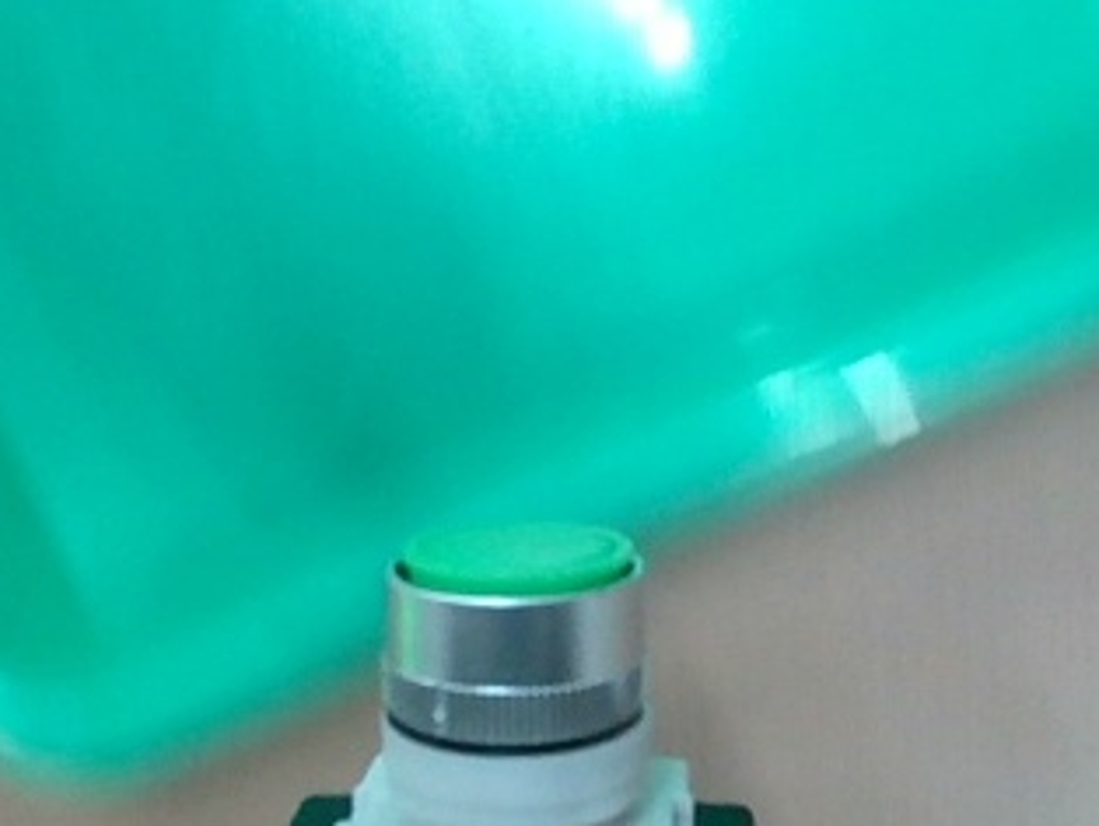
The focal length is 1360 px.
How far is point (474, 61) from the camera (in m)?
0.232
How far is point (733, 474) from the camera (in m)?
0.210
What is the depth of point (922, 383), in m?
0.208
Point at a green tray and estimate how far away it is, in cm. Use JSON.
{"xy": [306, 64], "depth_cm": 23.4}
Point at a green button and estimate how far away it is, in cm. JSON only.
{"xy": [516, 561], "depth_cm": 13.1}
